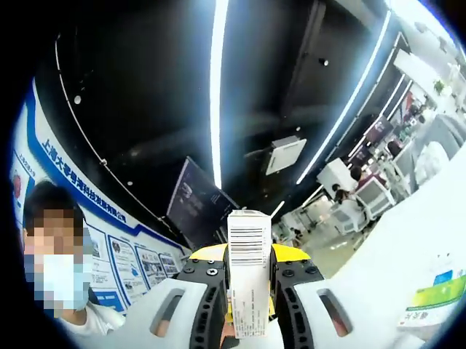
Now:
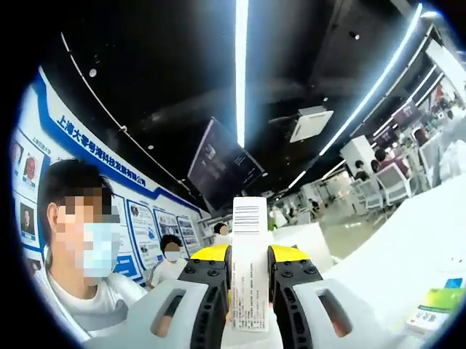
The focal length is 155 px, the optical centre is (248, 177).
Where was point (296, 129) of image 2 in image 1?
[271, 161]
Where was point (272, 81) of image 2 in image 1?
[246, 116]
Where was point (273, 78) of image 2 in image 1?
[246, 113]
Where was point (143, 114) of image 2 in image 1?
[122, 148]
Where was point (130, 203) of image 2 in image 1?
[112, 239]
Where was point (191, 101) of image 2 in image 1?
[168, 138]
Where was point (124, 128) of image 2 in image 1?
[104, 161]
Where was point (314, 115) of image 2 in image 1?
[287, 145]
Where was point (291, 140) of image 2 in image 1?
[267, 173]
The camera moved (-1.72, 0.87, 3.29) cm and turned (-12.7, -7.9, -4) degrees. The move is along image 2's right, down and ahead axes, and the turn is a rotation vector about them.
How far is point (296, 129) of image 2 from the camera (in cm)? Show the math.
Same point in image 1: (271, 161)
Lens distortion: small
With the camera's turn undone = (271, 161) rotated by (12.7, 7.9, 4) degrees = (298, 126)
Disparity in y = 126 - 129 = -3 px, too small to triangulate
Depth: about 313.1 cm
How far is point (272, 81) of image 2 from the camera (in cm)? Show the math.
Same point in image 1: (246, 116)
Lens distortion: too large to triangulate
Depth: about 208.9 cm
